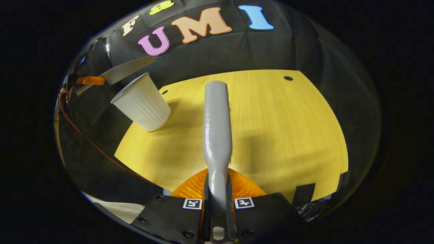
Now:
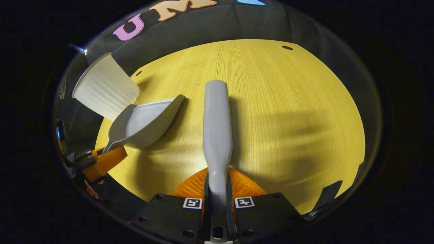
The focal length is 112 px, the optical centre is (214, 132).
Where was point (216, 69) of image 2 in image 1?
[229, 100]
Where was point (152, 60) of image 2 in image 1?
[177, 81]
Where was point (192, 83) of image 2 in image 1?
hidden
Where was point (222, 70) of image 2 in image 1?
[233, 101]
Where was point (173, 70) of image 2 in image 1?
[198, 96]
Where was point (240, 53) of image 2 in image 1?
[248, 85]
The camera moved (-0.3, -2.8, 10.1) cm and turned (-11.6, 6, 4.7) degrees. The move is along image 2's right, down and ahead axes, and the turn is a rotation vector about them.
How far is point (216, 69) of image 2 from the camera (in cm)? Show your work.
In image 1: (229, 100)
Lens distortion: too large to triangulate
Estimated depth ≈ 21.4 cm
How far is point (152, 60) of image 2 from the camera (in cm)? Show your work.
In image 1: (177, 81)
Lens distortion: too large to triangulate
Estimated depth ≈ 38.7 cm
